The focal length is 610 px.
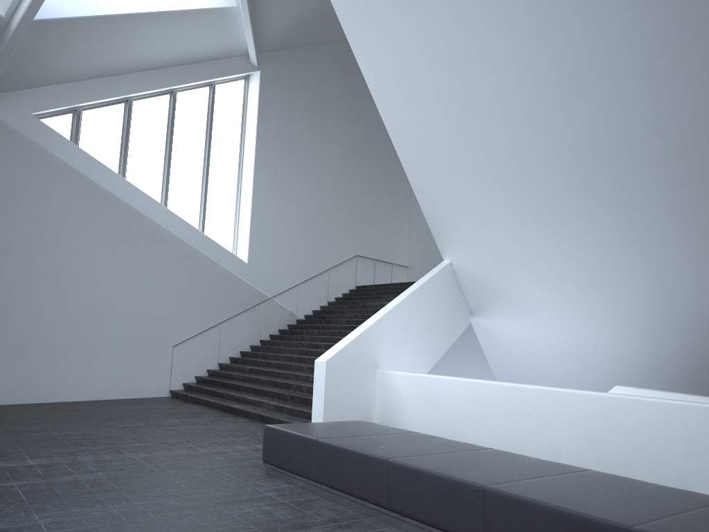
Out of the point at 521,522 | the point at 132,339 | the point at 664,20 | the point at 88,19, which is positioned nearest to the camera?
the point at 521,522

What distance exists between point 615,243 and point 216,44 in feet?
37.8

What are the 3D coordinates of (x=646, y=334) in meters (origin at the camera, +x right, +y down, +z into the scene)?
(5.63, 1.33, 11.84)

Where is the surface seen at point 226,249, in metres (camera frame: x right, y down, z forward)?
(-3.75, -0.50, 18.01)

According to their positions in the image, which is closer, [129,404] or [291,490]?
[291,490]

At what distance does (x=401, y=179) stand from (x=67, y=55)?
1412 cm

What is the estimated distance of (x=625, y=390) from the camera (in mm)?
9803

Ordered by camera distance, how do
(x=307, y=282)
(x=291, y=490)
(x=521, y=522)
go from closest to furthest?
(x=521, y=522) → (x=291, y=490) → (x=307, y=282)

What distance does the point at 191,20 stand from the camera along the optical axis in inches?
578

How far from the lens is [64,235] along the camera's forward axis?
44.5 feet

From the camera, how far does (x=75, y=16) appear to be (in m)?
12.1

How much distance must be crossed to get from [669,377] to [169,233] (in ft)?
39.4

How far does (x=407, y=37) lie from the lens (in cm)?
1029

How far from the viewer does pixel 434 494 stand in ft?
16.5

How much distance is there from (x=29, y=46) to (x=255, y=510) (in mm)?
10498

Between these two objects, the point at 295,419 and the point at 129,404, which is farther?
the point at 129,404

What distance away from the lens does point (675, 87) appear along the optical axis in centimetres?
754

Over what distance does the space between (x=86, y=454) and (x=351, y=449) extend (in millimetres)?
3979

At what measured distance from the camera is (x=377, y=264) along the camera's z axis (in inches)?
905

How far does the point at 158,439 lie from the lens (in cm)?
928

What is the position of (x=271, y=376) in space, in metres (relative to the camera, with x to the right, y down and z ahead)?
(-1.97, 2.61, 14.50)

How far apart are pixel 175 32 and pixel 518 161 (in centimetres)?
902

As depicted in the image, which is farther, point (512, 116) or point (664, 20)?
point (512, 116)
